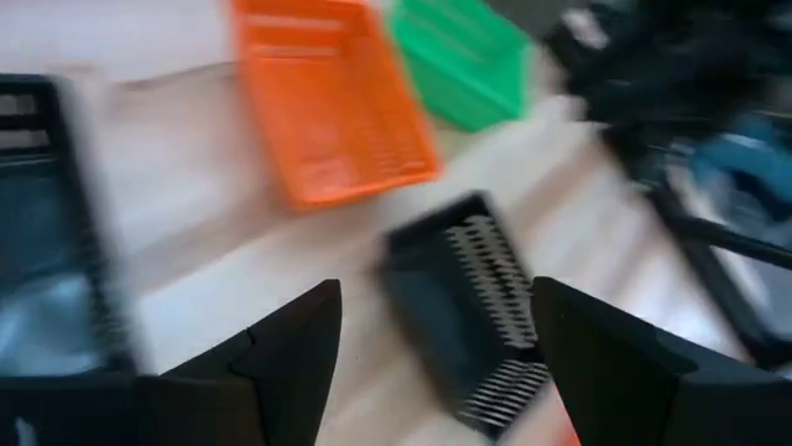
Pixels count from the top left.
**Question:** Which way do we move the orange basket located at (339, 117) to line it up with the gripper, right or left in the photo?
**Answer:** right

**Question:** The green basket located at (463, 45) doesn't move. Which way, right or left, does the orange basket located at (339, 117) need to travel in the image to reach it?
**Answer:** right

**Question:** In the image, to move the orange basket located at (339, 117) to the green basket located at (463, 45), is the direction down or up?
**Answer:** up

